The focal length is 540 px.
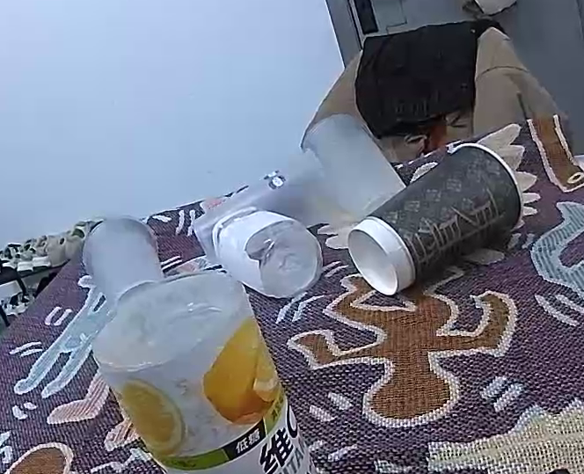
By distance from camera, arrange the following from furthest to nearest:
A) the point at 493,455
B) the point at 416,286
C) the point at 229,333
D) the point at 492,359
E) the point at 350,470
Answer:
the point at 416,286
the point at 492,359
the point at 350,470
the point at 493,455
the point at 229,333

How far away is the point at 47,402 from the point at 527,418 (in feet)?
1.292

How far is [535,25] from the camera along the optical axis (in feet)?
5.430

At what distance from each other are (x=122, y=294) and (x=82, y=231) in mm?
1656

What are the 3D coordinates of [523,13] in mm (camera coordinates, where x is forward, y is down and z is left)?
(1648, -805, -782)

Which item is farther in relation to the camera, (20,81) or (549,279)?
(20,81)

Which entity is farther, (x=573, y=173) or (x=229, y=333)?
(x=573, y=173)

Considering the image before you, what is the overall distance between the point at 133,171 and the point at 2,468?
6.025 feet

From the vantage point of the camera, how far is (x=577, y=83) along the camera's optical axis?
1.708 metres

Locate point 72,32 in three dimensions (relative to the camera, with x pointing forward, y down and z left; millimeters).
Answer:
(1897, -824, 853)

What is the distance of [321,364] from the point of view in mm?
371

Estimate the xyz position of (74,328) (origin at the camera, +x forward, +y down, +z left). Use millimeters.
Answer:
(567, 96, 246)

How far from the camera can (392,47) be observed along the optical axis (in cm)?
114.2

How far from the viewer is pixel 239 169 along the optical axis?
2.047 metres

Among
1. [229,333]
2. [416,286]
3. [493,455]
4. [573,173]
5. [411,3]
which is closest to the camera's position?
[229,333]

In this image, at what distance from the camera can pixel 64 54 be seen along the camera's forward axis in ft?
6.344

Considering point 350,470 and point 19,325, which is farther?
point 19,325

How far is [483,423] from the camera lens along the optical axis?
0.891 ft

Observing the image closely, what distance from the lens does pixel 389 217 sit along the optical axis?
41.4 centimetres

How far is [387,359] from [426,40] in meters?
0.918

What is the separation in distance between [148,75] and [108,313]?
156.9 cm

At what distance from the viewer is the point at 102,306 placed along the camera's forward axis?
601 mm

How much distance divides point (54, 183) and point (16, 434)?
196.3 cm
